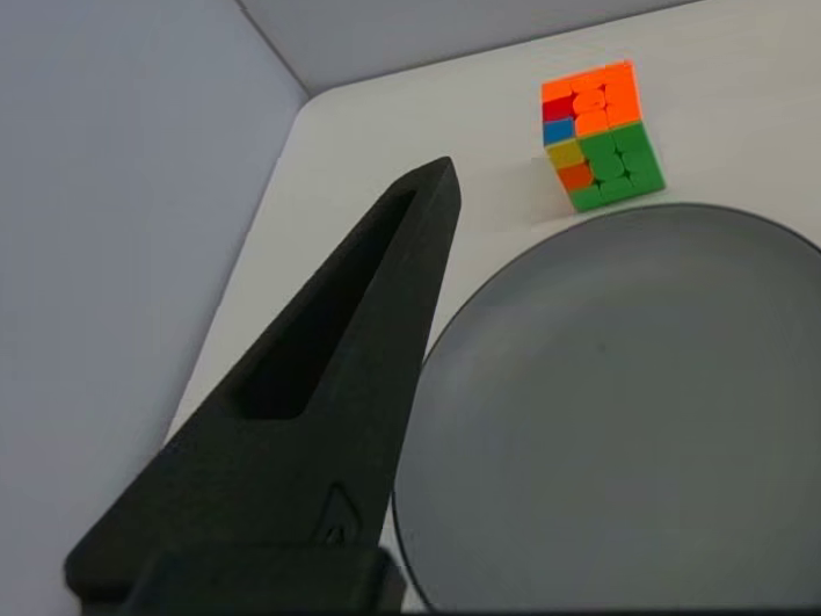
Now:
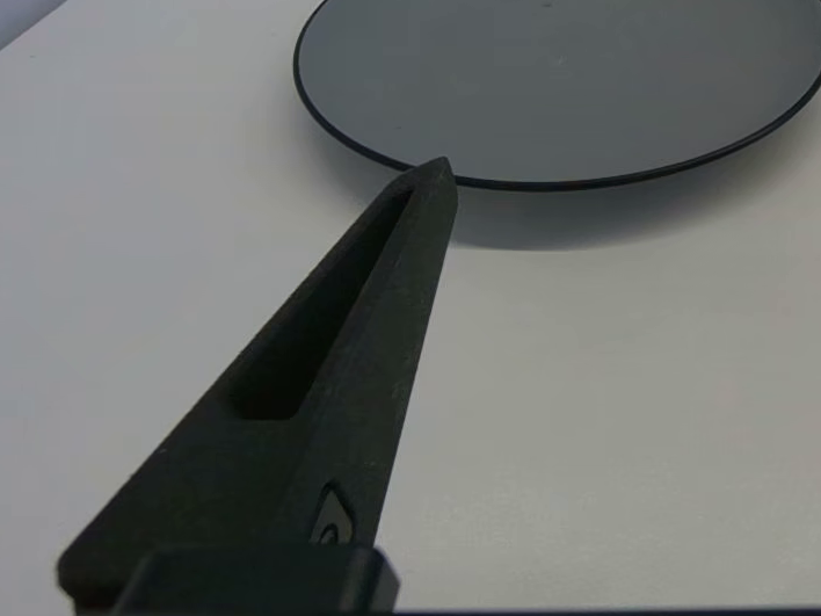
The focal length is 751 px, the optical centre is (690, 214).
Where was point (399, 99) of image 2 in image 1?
[497, 533]
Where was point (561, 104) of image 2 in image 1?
[647, 507]
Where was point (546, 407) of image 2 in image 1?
out of view
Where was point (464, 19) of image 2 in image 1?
[530, 386]
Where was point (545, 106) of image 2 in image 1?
[632, 513]
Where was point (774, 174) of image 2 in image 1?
out of view
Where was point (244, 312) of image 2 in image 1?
out of view
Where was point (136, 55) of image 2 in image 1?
hidden
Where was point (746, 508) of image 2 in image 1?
out of view
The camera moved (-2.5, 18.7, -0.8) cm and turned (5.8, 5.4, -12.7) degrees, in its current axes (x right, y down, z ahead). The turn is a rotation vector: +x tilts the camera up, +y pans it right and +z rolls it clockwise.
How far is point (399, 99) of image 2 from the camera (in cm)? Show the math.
Match in image 1: (497, 533)
Lens distortion: small
With the camera's turn undone = (497, 533) rotated by (-5.8, -5.4, 12.7) degrees = (328, 576)
Disparity in y = 576 - 99 = 477 px
Pixels from centre = 576 - 214 = 362 px
Depth = (focal length * move down - pixels from centre * move ahead) / disparity = (751 * 18.7 - 362 * (-0.8)) / 477 = (14043.7 - (-289.6)) / 477 = 14333.3 / 477 = 30.0 cm
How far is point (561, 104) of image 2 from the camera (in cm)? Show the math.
Match in image 1: (647, 507)
Lens distortion: small
With the camera's turn undone = (647, 507) rotated by (-5.8, -5.4, 12.7) degrees = (496, 577)
Disparity in y = 577 - 104 = 473 px
Pixels from centre = 577 - 214 = 363 px
Depth = (focal length * move down - pixels from centre * move ahead) / disparity = (751 * 18.7 - 363 * (-0.8)) / 473 = (14043.7 - (-290.4)) / 473 = 14334.1 / 473 = 30.3 cm
